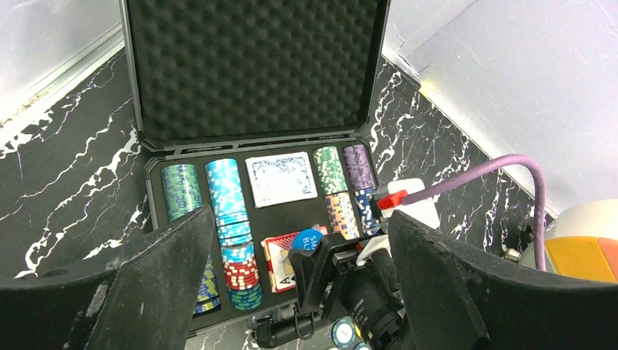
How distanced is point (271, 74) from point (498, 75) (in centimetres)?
45.9

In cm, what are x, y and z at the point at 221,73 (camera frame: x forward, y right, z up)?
(38.7, -10.1, 12.9)

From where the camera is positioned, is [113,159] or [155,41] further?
[113,159]

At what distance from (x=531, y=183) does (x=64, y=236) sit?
90.2cm

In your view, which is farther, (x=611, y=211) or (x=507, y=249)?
(x=507, y=249)

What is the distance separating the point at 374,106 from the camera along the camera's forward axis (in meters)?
0.608

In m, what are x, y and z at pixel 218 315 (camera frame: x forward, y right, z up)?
(0.358, -0.097, -0.157)

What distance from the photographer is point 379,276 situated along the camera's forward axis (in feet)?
0.886

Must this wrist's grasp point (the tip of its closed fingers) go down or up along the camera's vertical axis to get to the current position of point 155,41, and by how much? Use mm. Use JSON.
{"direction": "up", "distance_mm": 166}

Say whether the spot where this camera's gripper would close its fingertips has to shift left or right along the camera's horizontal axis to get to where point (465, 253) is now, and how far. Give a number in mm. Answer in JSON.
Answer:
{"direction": "right", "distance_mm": 50}

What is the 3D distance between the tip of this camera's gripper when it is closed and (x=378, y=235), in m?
0.139

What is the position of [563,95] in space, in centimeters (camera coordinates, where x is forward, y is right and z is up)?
(57.2, 47.9, 15.2)

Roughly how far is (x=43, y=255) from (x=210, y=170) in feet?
0.669

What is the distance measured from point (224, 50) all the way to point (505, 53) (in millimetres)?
504

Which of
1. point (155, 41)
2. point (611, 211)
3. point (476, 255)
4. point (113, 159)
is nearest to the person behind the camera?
point (476, 255)

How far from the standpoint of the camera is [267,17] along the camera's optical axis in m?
0.384

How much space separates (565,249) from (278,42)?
0.596m

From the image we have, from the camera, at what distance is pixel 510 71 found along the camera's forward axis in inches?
23.02

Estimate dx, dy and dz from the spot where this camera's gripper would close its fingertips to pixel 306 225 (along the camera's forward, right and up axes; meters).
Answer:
(0.280, 0.007, -0.047)

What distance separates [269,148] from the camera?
16.99 inches

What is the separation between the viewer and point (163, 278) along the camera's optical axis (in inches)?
3.87

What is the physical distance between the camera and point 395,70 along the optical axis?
65.9 centimetres

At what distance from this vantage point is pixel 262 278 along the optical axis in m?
0.389

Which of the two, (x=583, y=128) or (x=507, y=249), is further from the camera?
(x=507, y=249)

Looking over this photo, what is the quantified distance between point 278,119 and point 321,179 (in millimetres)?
106

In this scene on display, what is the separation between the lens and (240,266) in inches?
14.44

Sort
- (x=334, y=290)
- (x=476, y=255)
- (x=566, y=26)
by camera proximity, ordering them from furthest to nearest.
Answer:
(x=566, y=26) → (x=334, y=290) → (x=476, y=255)
